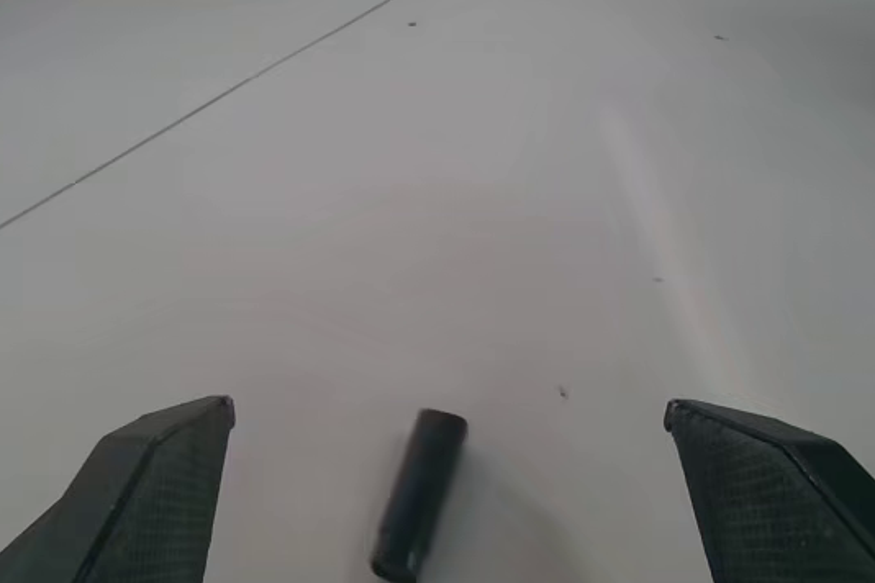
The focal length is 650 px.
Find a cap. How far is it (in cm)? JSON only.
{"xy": [418, 493], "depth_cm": 11.6}
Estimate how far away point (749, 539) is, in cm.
7.8
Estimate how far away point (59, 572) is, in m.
0.058
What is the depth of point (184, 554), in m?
0.080
